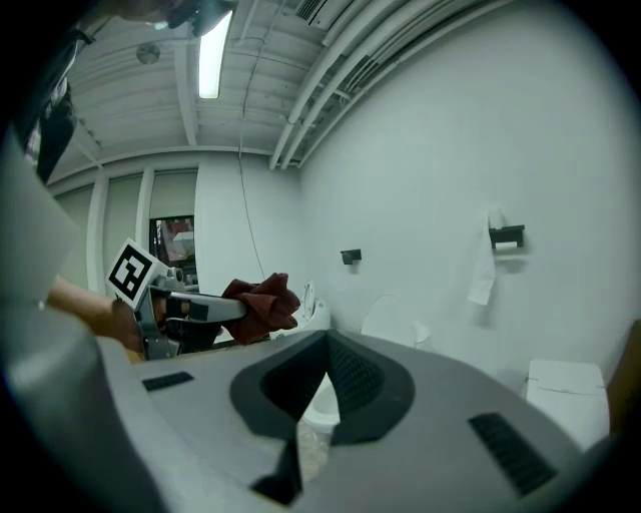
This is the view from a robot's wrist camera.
**Question:** What's farther from the viewpoint: point 336,154 or point 408,202?
**Answer:** point 336,154

**Question:** Would point 330,288 be farther from the viewpoint than point 242,299?
**Answer:** yes

**Question:** What is the depth value of point 314,302?
**Answer:** 5.2 feet

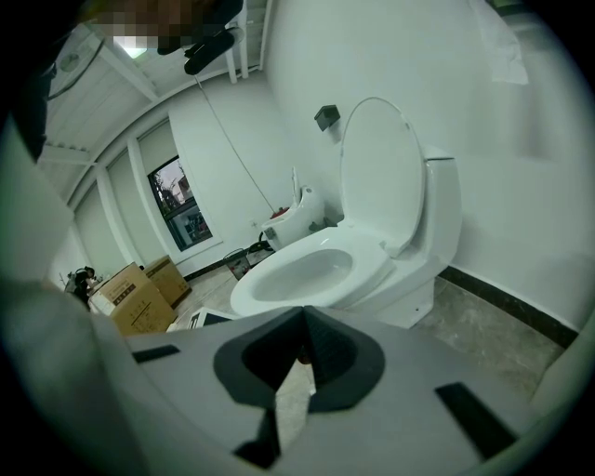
**Question:** What's farther from the viewpoint: point 209,168 or point 427,228?
**Answer:** point 209,168

**Question:** Would point 298,120 be farther from the viewpoint than point 270,306?
**Answer:** yes

**Question:** What is the depth value of point 307,215?
**Answer:** 4.0 feet

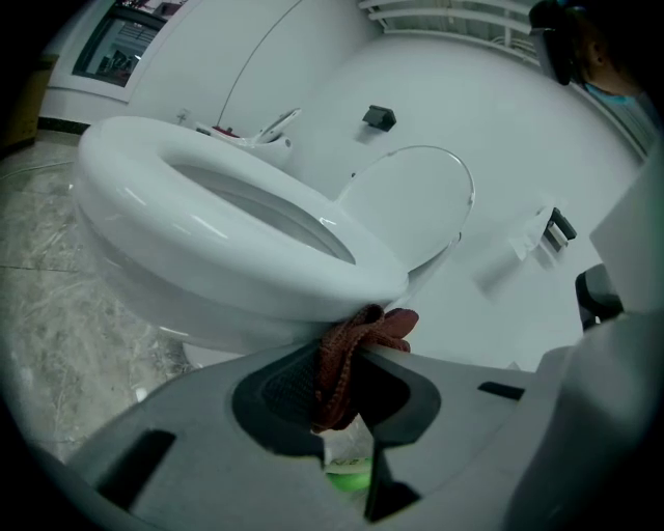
**Question:** What's farther from the viewpoint: point 303,164 or point 323,208?
**Answer:** point 303,164

**Question:** Would point 374,207 be farther from the viewpoint than point 412,138?
**Answer:** no

**Question:** What is the depth value of point 399,173?
**Answer:** 1.4 feet

